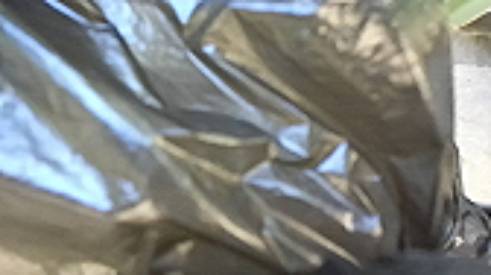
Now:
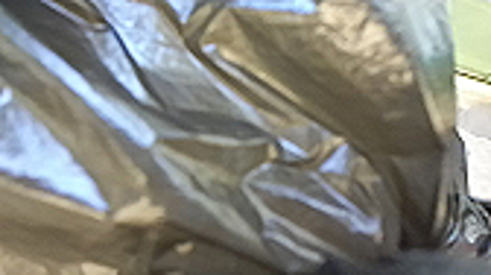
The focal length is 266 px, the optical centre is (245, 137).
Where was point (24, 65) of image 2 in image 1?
[25, 64]
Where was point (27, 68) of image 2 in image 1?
[30, 67]
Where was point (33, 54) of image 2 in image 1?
[35, 53]
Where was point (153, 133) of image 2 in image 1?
[155, 132]
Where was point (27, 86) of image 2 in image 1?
[30, 84]
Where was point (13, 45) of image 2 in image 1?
[16, 44]
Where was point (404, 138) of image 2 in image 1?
[403, 139]
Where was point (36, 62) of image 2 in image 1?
[39, 61]
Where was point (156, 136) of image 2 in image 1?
[157, 135]
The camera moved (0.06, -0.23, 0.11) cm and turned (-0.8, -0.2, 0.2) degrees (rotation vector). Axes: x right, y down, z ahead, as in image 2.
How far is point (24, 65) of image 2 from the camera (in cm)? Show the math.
Same point in image 1: (25, 64)
Lens distortion: small
With the camera's turn undone = (25, 64) rotated by (0.8, 0.2, -0.2) degrees = (25, 61)
Parallax in y = 61 - 65 = -4 px, too small to triangulate
Depth by eye ≈ 12.2 cm
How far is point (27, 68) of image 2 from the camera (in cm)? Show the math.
Same point in image 1: (30, 67)
Lens distortion: small
With the camera's turn undone = (30, 67) rotated by (0.8, 0.2, -0.2) degrees = (30, 64)
Parallax in y = 64 - 68 = -4 px, too small to triangulate
Depth by eye ≈ 12.2 cm
